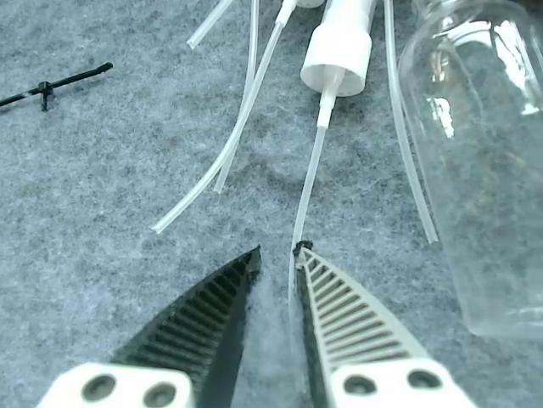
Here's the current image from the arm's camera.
Compare the depth of the spot at pixel (x=136, y=201) and the spot at pixel (x=405, y=218); which is closer to the camera? the spot at pixel (x=405, y=218)
Compare the depth of the spot at pixel (x=527, y=137) and the spot at pixel (x=66, y=334); which is closer to the camera? the spot at pixel (x=527, y=137)
Estimate how far from the lens the spot at pixel (x=501, y=383) is. 124mm
Check: the spot at pixel (x=388, y=137) nearer than 90mm to camera? (yes/no) no
Distance between the spot at pixel (x=136, y=201) and the spot at pixel (x=405, y=218) please 107mm
Depth to the spot at pixel (x=321, y=112), please. 138mm
How far do you reckon the spot at pixel (x=66, y=334) is from the spot at pixel (x=501, y=383)? 162mm
How far is the spot at pixel (x=527, y=137) to the spot at pixel (x=388, y=137)? 44mm
